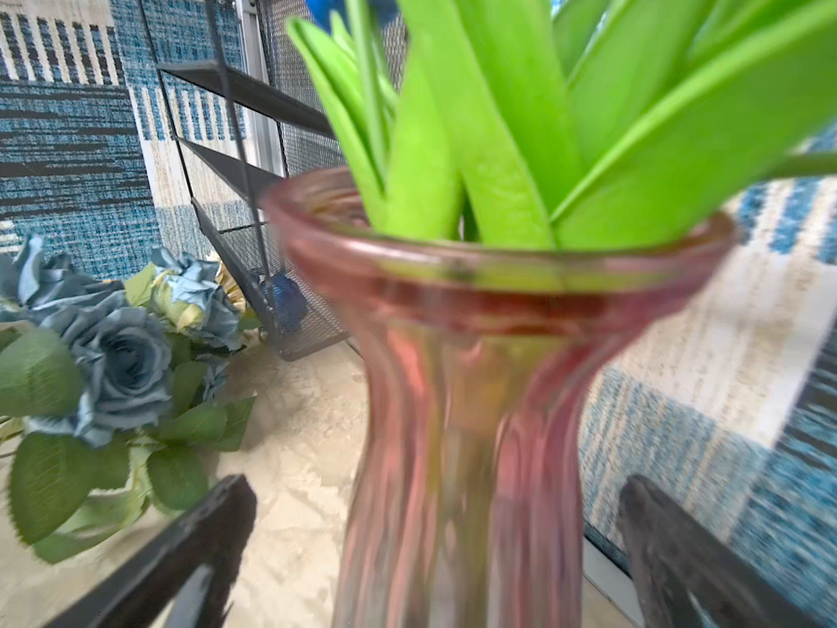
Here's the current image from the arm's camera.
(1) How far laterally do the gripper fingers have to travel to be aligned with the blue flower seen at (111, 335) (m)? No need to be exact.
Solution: Left by 0.19 m.
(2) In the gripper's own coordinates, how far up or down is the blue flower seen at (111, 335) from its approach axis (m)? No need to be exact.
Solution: Down by 0.04 m.
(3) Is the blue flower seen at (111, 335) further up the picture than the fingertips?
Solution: Yes.
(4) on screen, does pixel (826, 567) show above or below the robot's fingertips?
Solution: Below.
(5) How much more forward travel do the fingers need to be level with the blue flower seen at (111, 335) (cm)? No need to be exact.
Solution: About 13 cm.
